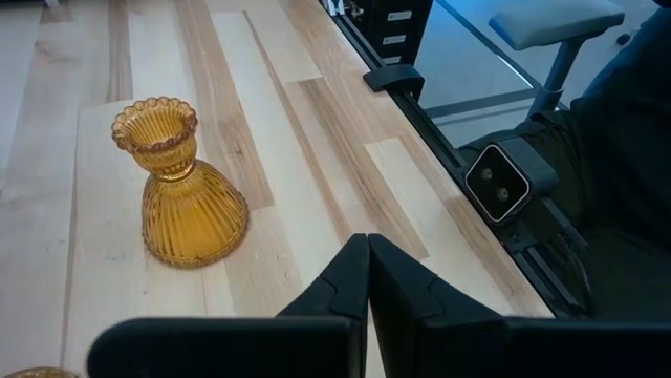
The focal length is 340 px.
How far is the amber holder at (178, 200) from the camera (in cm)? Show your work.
Physical size ~ 10.8 cm
Edges: (157, 98), (208, 265)
Size in pixels = sqrt((208 - 157)**2 + (265 - 98)**2) = 175 px
Distance = focal length * physical size / size in pixels = 340 * 10.8 / 175 = 21.0 cm
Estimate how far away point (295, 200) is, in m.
0.265
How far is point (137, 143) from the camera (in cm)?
16.8
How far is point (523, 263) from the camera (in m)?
0.242
